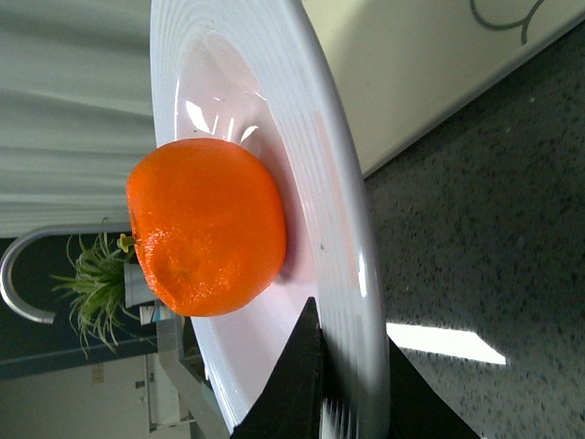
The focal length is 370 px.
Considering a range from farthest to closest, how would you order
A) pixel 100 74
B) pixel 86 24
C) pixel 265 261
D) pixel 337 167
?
pixel 100 74 > pixel 86 24 > pixel 265 261 > pixel 337 167

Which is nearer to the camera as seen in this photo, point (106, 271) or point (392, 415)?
point (392, 415)

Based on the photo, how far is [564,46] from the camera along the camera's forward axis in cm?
14.1

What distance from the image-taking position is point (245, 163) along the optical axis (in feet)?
0.471

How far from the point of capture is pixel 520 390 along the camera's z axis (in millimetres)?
162

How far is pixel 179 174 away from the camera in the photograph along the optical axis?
13.4 cm

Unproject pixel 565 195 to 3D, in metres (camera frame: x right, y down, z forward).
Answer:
(0.106, -0.009, 0.143)

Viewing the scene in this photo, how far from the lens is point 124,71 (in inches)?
20.14

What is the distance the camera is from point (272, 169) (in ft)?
0.495

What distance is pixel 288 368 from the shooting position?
72 millimetres

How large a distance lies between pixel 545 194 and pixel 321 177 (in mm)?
128

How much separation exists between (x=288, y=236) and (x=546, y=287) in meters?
0.108

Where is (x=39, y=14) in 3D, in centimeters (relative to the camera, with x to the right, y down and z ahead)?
(-28.0, -22.7, 40.9)

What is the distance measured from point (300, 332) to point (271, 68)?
0.057m

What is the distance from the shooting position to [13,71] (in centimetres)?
48.4

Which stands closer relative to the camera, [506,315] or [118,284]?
[506,315]

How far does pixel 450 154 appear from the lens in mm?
191

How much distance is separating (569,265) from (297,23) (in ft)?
0.465

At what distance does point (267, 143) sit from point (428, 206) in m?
0.106

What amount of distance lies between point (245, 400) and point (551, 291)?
0.482ft

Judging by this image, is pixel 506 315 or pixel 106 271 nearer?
pixel 506 315

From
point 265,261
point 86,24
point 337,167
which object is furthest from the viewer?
point 86,24

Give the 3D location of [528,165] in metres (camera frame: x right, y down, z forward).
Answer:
(0.100, -0.023, 0.155)
